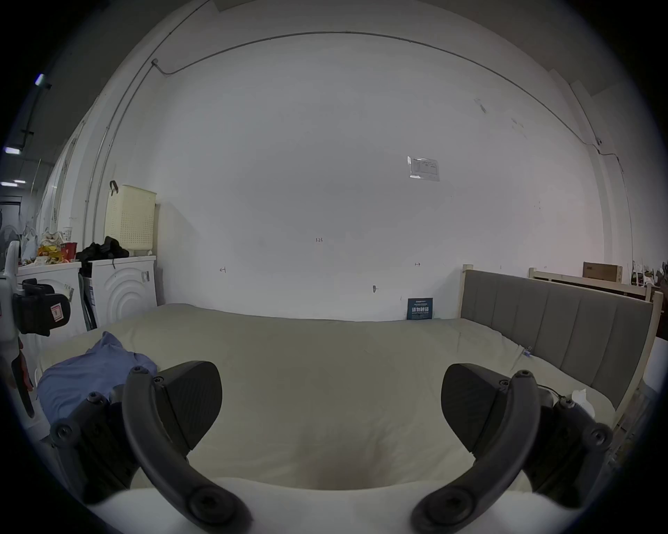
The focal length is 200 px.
[request] Find the depth of the spot at (x=210, y=209).
[reply] 115.6 centimeters.
[request] Let me know the depth of the spot at (x=379, y=326).
[reply] 100.8 centimeters.
[request] How far does the camera sit from the spot at (x=218, y=215)?
[reply] 115.7 centimeters.
[request] How far back from the lens is the spot at (x=240, y=111)?
[reply] 109.7 centimeters.
[request] Could you check if the spot at (x=390, y=103) is closer to the camera than 200 centimeters? Return a boolean.
[reply] True
[request] distance from camera to the spot at (x=385, y=251)?
[reply] 116.0 centimeters.
